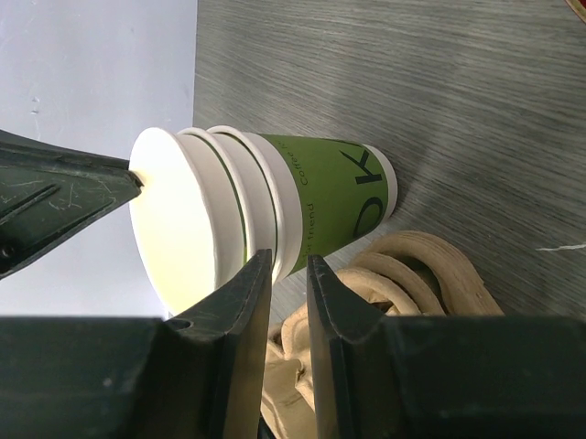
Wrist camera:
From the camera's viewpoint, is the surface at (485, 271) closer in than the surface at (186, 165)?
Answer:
No.
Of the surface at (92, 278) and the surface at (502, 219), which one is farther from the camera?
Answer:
The surface at (92, 278).
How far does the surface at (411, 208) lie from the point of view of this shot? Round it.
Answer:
Approximately 9 in.
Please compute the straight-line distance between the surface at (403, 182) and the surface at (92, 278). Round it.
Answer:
Approximately 22 in.
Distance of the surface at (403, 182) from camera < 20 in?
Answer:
Yes.
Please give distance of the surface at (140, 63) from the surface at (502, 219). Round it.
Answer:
Approximately 18 in.
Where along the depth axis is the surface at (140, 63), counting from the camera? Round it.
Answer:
Approximately 18 in.
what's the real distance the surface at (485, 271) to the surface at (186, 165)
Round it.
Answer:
Approximately 7 in.
